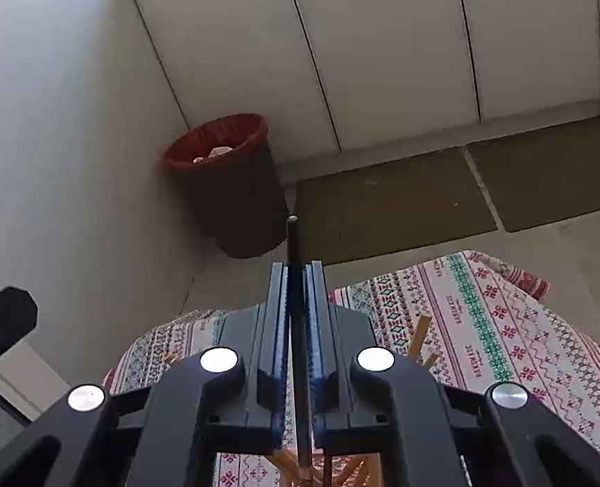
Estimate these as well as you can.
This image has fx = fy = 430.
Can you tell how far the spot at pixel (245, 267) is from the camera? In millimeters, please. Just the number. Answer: 1054
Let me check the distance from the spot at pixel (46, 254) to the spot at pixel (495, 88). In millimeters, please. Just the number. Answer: 1094
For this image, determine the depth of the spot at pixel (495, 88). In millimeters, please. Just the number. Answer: 993
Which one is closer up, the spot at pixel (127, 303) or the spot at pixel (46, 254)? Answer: spot at pixel (46, 254)
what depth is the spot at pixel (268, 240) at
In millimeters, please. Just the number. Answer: 1071
